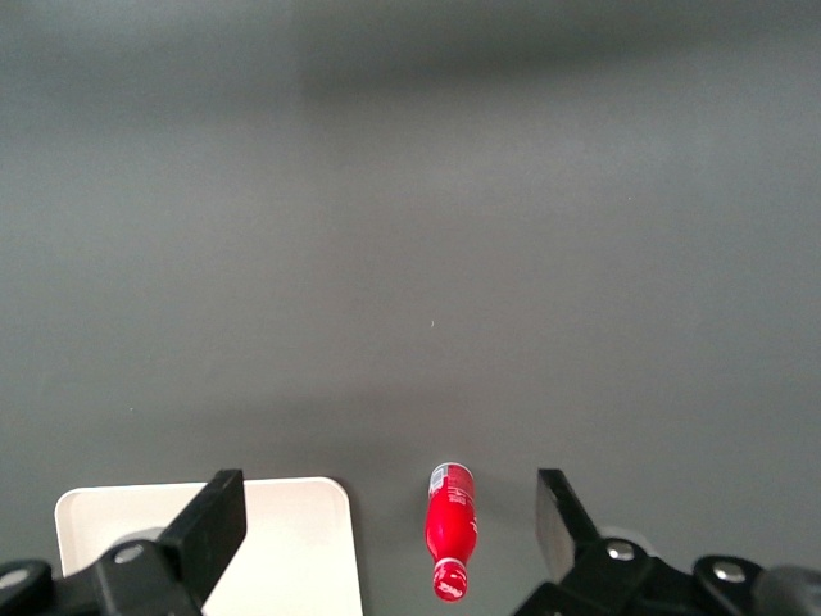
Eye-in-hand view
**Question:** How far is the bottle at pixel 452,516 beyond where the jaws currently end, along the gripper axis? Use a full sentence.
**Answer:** Along the tool axis, the bottle at pixel 452,516 sits beyond the tool tip by 11.9in.

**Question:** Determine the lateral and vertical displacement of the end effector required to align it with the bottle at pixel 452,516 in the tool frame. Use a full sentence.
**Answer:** The lateral and vertical move bringing the gripper in line with the bottle at pixel 452,516 is 1.7in to the right and 7.5in down.

